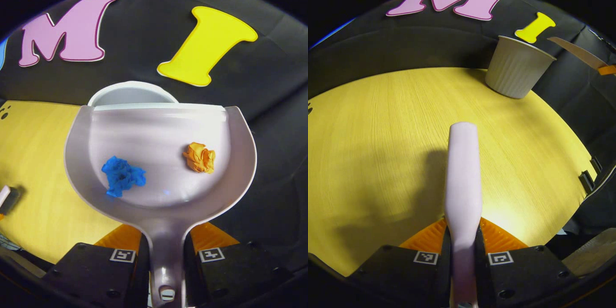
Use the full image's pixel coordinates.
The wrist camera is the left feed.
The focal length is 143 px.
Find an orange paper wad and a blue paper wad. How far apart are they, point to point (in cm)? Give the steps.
Orange paper wad: pixel (199, 157), depth: about 16.3 cm
Blue paper wad: pixel (121, 175), depth: about 15.9 cm
Difference across the image: about 9.4 cm
Depth difference = 16.3 - 15.9 = 0.4 cm
Total distance = sqrt(difference across the image^2 + depth difference^2) = sqrt(9.4^2 + 0.4^2) = 9.4 cm
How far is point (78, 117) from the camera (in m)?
0.152
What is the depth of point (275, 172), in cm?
41.2
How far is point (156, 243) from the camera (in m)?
0.089
